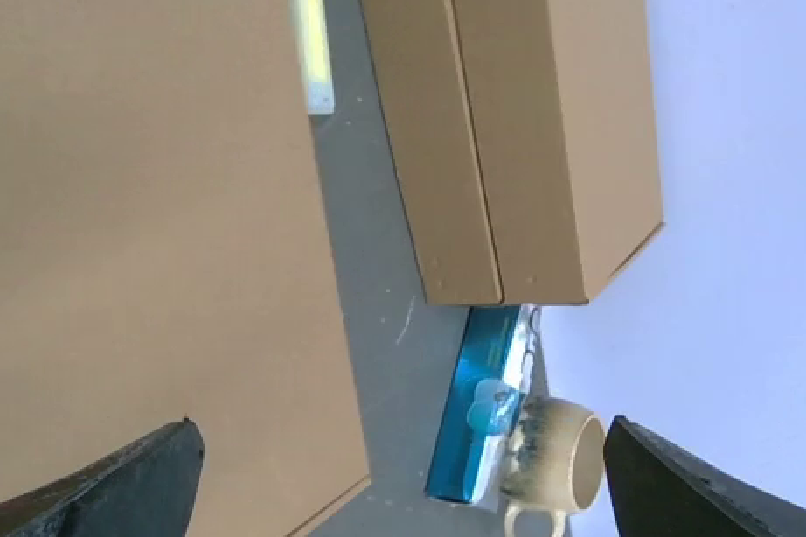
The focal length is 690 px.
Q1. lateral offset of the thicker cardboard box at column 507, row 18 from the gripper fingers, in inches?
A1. right by 2.3 in

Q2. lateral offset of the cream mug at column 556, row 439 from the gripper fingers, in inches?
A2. right by 4.6 in

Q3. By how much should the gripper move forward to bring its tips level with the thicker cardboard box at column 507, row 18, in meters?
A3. 0.329 m

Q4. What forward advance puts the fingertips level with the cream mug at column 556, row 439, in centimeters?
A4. 21.8 cm

